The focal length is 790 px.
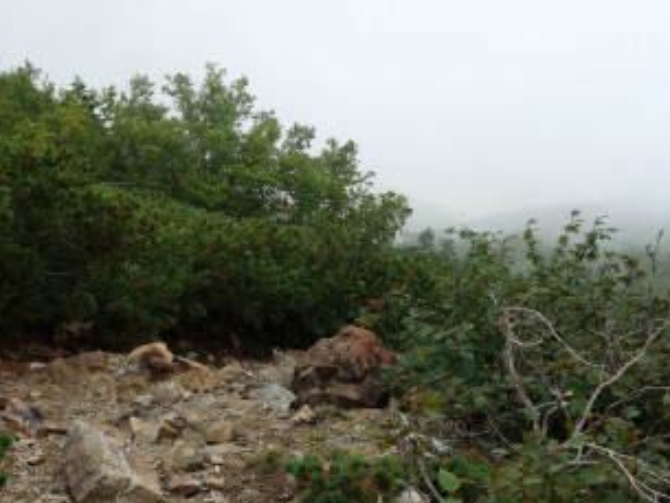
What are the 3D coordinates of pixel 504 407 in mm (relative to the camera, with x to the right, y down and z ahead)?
(1289, 1229, 6348)

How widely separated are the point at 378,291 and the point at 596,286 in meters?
6.67

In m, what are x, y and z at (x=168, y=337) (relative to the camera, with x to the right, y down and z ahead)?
(-2.40, 1.23, 11.03)

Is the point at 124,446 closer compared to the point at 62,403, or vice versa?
the point at 124,446

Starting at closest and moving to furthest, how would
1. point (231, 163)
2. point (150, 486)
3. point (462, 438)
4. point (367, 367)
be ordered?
point (150, 486), point (462, 438), point (367, 367), point (231, 163)

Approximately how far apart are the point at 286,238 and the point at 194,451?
23.5ft

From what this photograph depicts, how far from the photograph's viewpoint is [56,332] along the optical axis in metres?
8.91

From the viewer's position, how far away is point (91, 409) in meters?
6.66

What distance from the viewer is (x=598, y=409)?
17.6 feet

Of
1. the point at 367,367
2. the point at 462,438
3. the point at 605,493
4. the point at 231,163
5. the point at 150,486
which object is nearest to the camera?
the point at 605,493

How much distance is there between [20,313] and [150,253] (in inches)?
77.5

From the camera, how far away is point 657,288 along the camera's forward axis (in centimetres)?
838

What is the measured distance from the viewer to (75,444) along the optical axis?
17.1 ft

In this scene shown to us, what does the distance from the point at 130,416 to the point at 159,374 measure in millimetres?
1493

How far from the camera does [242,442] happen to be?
238 inches

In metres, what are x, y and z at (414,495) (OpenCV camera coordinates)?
(0.44, 1.40, 4.53)

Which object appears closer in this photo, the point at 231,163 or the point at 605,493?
the point at 605,493

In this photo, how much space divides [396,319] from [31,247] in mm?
5871

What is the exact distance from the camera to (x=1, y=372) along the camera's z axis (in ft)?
23.8

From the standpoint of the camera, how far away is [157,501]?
4.78m

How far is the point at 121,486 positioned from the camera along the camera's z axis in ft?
15.7

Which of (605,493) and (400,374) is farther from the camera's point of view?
(400,374)

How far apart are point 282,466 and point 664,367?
2.69 m
